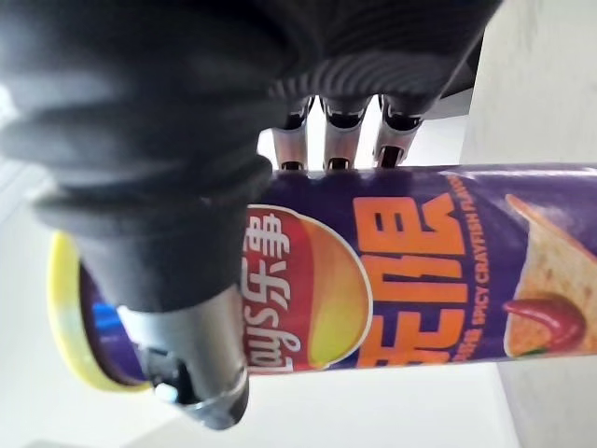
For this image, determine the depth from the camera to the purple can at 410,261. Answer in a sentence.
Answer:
Along the camera's viewing axis, the purple can at 410,261 is 88 mm out.
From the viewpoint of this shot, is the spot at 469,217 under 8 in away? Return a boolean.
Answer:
true
